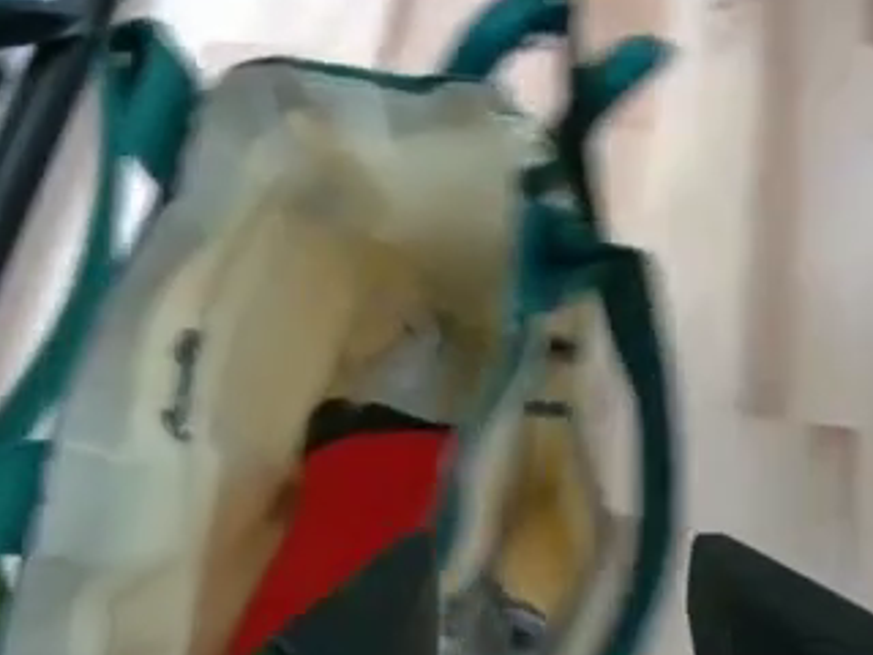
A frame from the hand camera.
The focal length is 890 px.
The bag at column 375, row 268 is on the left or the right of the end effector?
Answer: Left
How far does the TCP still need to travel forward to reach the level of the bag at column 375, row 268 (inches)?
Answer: 8.1 in
